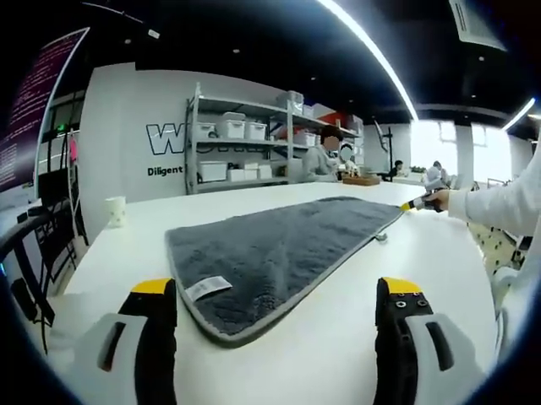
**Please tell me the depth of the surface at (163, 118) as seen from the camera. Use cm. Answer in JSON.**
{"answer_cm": 201.2}

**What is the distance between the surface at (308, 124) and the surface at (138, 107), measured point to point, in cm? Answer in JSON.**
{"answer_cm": 309.4}

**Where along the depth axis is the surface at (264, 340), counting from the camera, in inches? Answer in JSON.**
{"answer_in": 4.8}

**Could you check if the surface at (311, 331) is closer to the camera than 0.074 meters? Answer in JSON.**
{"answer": false}

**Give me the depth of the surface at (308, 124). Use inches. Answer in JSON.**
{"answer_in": 131.5}

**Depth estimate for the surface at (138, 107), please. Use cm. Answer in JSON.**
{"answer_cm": 170.2}

